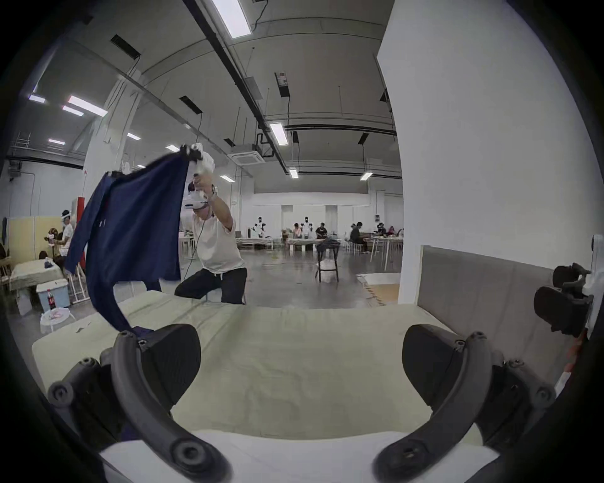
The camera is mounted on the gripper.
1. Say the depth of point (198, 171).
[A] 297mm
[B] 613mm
B
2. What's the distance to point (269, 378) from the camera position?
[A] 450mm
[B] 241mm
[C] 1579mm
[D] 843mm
A
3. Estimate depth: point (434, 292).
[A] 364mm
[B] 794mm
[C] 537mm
B
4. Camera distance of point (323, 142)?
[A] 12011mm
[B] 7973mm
B
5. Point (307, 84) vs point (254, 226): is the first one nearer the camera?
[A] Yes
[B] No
A
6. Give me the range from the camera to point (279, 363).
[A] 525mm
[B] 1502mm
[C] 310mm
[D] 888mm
A
